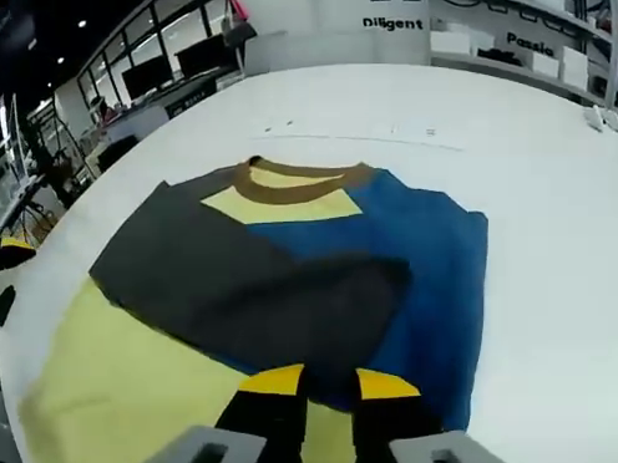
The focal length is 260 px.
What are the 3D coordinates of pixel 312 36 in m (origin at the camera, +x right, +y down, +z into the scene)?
(0.000, -0.762, 0.818)

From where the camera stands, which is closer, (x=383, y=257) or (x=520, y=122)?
(x=383, y=257)

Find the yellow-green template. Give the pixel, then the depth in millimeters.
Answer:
(122, 386), 125 millimeters

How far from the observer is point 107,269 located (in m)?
0.203

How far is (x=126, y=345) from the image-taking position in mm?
150

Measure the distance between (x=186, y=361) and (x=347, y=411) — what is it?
0.101 m

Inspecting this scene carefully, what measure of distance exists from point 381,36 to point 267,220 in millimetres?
934

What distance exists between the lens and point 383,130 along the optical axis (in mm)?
307

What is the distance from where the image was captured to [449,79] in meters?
0.513

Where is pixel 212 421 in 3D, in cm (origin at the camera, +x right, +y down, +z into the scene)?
(-5.4, 10.1, 10.7)

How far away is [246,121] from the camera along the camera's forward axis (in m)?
0.439

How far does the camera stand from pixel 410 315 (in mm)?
127

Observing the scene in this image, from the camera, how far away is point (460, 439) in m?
0.045

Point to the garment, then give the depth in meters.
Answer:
(320, 261), 0.168 meters

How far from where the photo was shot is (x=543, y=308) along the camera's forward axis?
10.9 cm

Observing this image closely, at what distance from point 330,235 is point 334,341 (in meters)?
0.078

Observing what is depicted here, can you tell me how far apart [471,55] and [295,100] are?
1.598 meters

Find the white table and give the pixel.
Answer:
(584, 249)

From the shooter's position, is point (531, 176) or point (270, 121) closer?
point (531, 176)

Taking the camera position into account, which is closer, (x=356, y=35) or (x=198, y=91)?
(x=356, y=35)
